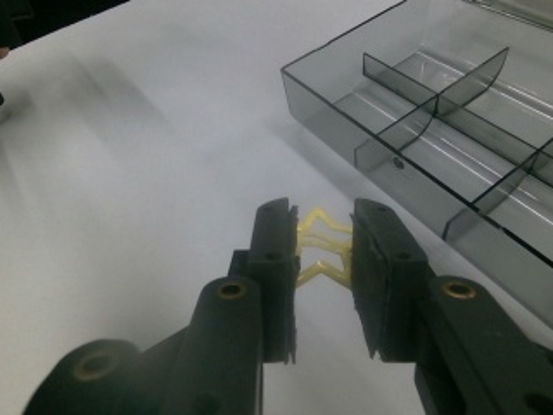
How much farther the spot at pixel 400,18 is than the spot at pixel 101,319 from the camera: 0.043 meters.
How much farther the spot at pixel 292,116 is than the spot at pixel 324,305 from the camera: 0.079 meters.
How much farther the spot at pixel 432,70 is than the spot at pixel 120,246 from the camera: 0.038 meters.
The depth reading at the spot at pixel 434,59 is 0.255 meters.
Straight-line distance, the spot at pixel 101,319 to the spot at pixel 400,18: 0.242 meters.
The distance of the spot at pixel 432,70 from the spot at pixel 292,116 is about 0.100 meters.
